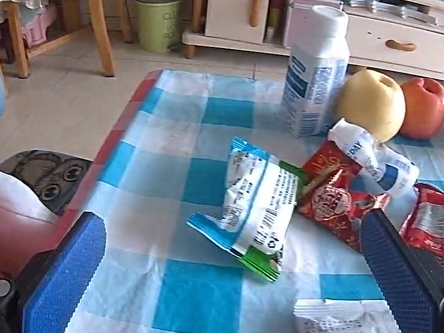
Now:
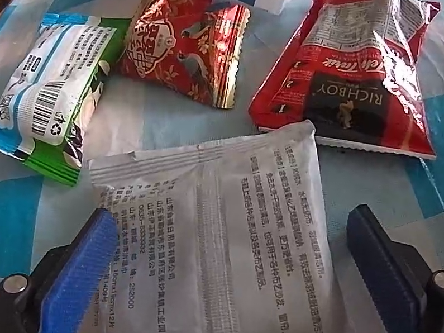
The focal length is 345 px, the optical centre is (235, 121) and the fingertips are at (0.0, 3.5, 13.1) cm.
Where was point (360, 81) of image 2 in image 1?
[441, 256]
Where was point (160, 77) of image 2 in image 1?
[331, 225]
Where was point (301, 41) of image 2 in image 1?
[411, 223]
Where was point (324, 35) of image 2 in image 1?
[425, 223]
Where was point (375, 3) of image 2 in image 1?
out of view
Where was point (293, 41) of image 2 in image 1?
[407, 222]
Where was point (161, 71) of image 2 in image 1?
[335, 222]
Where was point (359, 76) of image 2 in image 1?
[441, 253]
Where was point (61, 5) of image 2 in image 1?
[216, 117]
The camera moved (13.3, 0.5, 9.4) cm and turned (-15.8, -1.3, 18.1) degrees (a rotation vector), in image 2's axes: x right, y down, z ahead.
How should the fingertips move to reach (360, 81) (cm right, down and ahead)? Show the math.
In image 1: (441, 256)
Lens distortion: too large to triangulate
Depth ≈ 14.1 cm
Right of the camera ≈ 5.4 cm
Down from the camera ≈ -1.7 cm
Offset = (right, down, depth) - fingertips = (5.4, -1.7, 14.1) - (0.0, 3.5, 13.1) = (5.4, -5.2, 1.0) cm
Between the fingers? no
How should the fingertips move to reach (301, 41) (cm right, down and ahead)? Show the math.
In image 1: (411, 223)
Lens distortion: too large to triangulate
Depth ≈ 17.1 cm
Right of the camera ≈ 3.4 cm
Down from the camera ≈ -4.1 cm
Offset = (right, down, depth) - fingertips = (3.4, -4.1, 17.1) - (0.0, 3.5, 13.1) = (3.4, -7.6, 4.0) cm
Between the fingers? no
